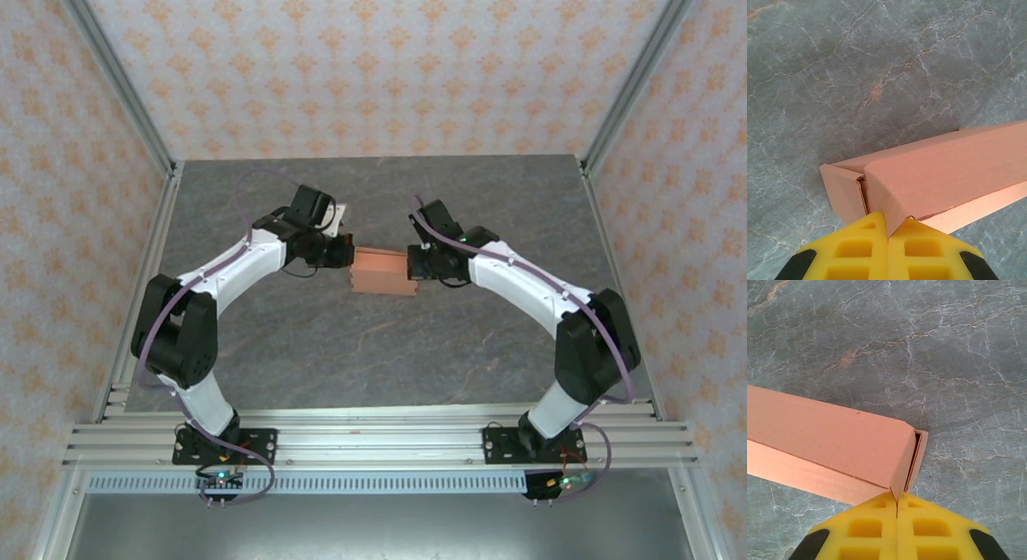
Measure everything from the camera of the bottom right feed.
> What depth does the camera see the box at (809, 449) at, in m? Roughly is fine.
0.10 m
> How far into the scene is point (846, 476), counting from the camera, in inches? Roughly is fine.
3 in
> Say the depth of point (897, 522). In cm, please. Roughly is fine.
7 cm
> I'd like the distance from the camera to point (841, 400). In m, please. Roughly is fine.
0.22 m
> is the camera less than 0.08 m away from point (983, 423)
No
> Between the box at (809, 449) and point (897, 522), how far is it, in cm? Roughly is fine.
5 cm
